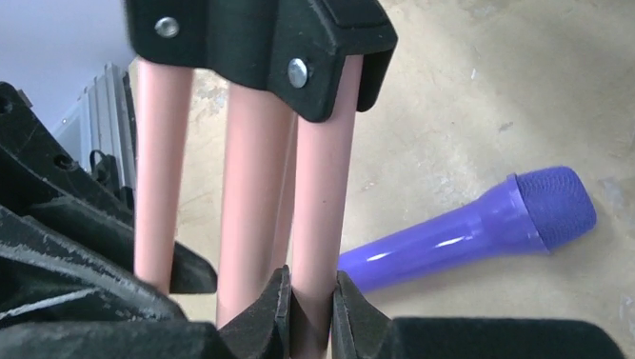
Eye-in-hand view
- Who is nearer to the camera, pixel (201, 285) or pixel (322, 253)?
= pixel (322, 253)
- Distance of the collar at (260, 11) from the lens? In cm, please. Number only.
= 8.9
- What's the depth of pixel (591, 11) in this frame? In cm, please. Number only.
= 28.3
- Is pixel (61, 198) less than 9.9 centimetres from the camera? Yes or no?
= No.
- I'm wondering how far the collar at (260, 11) is from pixel (591, 11). In cm, please. Number only.
= 29.3
- How far is pixel (322, 253) from pixel (331, 316)? In cm, please. Number only.
= 2.3
- Is pixel (105, 208) farther from the camera than pixel (331, 316)? Yes or no?
= Yes.
